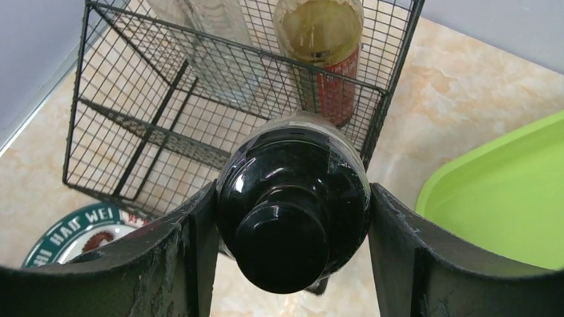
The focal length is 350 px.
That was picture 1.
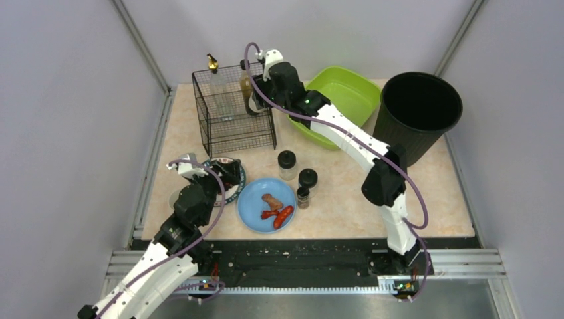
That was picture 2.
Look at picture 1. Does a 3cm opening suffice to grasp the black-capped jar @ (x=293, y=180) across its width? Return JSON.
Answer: {"value": false}
